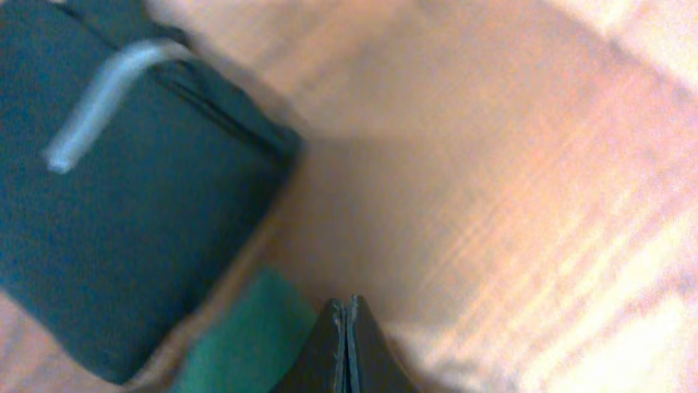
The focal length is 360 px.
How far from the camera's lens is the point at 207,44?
19.9 centimetres

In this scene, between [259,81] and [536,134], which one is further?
[259,81]

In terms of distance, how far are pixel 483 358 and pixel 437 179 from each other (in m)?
0.078

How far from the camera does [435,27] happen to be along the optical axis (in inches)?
7.49

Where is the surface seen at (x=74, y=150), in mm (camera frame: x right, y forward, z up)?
(-110, 142, 18)

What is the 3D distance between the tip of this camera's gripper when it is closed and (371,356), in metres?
0.033

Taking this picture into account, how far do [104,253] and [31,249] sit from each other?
0.032m

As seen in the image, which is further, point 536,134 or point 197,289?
point 536,134

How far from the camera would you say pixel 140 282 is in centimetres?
13.2

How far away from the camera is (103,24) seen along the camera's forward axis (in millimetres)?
155

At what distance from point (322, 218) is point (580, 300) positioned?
0.378ft

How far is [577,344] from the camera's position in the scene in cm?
14.1

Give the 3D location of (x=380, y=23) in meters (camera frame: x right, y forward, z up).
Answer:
(0.019, 0.194, 0.094)

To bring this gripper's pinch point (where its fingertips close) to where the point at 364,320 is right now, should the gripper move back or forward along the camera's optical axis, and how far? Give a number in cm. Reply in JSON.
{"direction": "back", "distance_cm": 1.8}

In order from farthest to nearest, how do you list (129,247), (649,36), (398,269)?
(649,36) → (398,269) → (129,247)

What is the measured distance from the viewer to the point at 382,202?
0.165 m

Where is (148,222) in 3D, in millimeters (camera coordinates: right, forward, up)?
(-74, 133, -10)

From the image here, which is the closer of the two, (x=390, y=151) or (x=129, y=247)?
(x=129, y=247)

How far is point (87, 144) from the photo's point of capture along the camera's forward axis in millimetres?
141

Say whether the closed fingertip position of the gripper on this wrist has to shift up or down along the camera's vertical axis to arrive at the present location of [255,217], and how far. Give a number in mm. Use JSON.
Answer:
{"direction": "up", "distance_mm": 25}

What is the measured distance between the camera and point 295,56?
0.193 metres

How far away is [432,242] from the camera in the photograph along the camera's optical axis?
0.158m

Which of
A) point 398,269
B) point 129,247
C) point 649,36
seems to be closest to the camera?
point 129,247

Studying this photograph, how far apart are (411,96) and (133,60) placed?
0.128 meters

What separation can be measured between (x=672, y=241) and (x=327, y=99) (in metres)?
0.167

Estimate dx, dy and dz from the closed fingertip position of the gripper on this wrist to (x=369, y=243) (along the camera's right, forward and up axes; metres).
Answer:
(0.011, 0.065, 0.013)

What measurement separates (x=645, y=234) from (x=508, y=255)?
0.194ft
